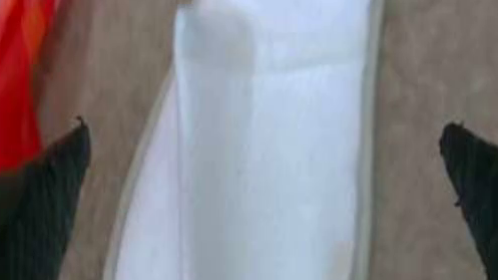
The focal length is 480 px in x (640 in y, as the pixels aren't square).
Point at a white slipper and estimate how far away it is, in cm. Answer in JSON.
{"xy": [236, 266], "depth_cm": 19.2}
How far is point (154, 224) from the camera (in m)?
0.206
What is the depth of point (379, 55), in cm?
21.5
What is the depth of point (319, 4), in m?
0.204
